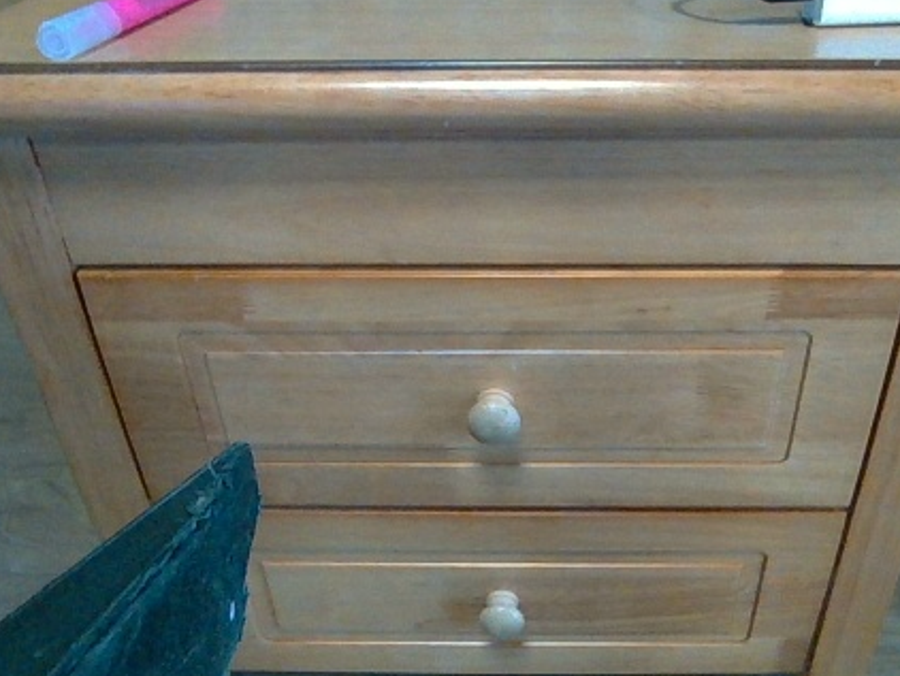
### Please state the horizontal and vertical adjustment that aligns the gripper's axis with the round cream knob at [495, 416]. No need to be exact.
It's 2 centimeters to the left and 19 centimeters down.

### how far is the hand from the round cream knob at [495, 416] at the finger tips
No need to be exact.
That's about 30 centimeters.

